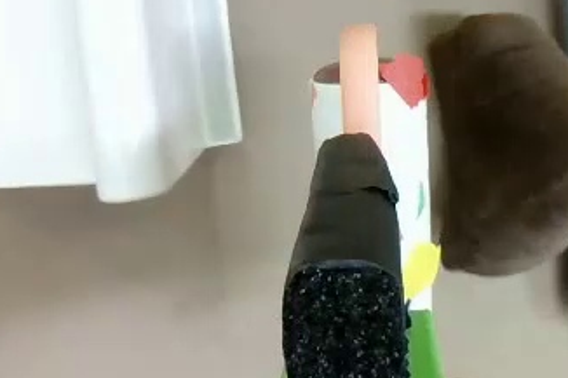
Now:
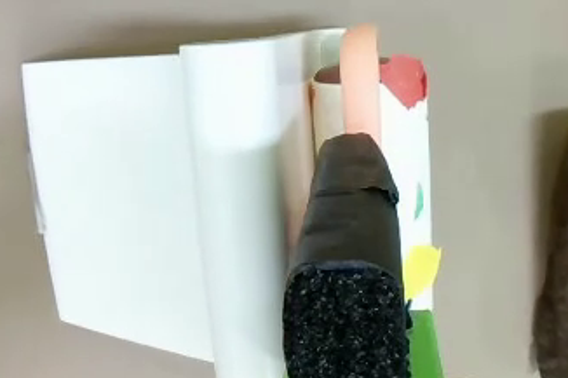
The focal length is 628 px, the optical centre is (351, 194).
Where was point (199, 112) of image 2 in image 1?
out of view
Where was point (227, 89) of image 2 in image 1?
out of view
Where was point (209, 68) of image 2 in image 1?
out of view
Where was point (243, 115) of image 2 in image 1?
out of view
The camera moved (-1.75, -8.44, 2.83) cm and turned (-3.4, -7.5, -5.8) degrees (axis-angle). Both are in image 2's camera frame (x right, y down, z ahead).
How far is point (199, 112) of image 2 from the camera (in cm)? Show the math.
In image 1: out of view, so can't triangulate
Estimated depth ≈ 16.0 cm
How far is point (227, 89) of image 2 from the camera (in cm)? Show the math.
In image 1: out of view, so can't triangulate
Estimated depth ≈ 15.8 cm
